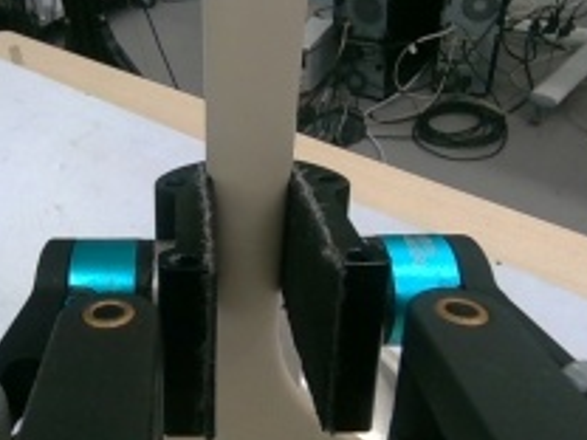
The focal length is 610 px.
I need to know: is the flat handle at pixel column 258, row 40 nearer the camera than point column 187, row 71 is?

yes

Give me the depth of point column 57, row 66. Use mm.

approx. 669 mm

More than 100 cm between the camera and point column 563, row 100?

yes

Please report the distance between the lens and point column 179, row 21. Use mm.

approx. 2301 mm

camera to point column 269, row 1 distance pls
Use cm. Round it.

approx. 9 cm

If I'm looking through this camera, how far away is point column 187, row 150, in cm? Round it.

approx. 49 cm

